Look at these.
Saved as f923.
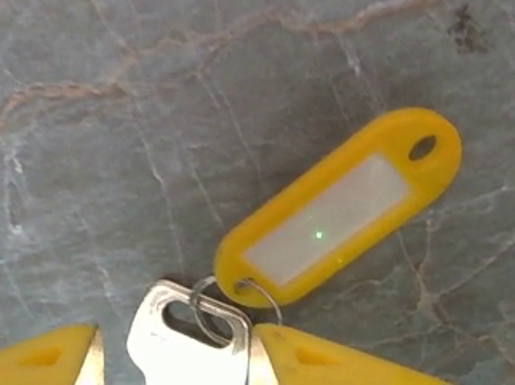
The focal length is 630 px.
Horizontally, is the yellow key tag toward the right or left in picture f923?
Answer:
right
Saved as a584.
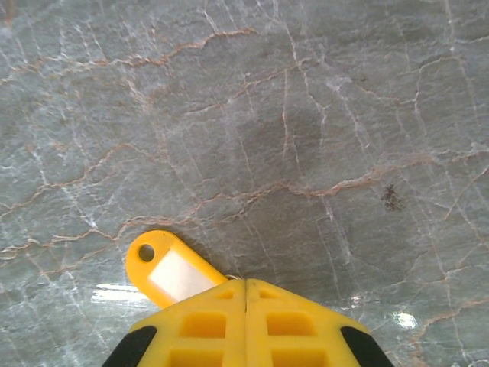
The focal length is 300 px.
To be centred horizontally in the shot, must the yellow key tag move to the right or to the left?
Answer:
right
